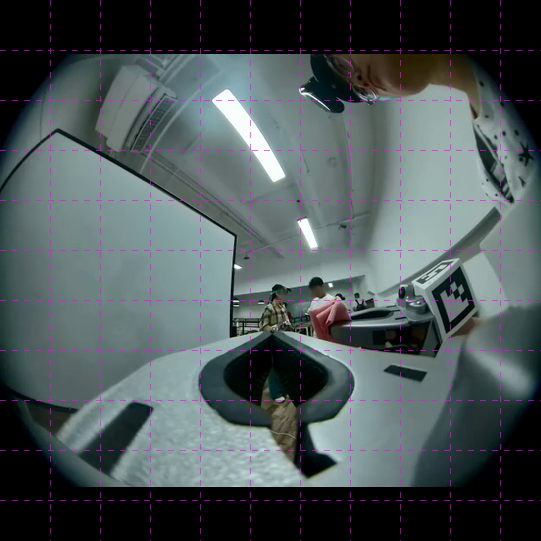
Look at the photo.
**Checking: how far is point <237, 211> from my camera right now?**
Its depth is about 9.0 feet.

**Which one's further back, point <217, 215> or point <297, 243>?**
Point <297, 243> lies farther out.

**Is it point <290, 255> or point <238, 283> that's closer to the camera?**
I'd say point <290, 255>.

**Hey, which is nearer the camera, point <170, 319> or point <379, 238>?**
The closer one is point <170, 319>.

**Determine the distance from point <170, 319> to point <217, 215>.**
Close to 10.2 feet.

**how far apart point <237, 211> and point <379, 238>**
They're about 10.8 feet apart.

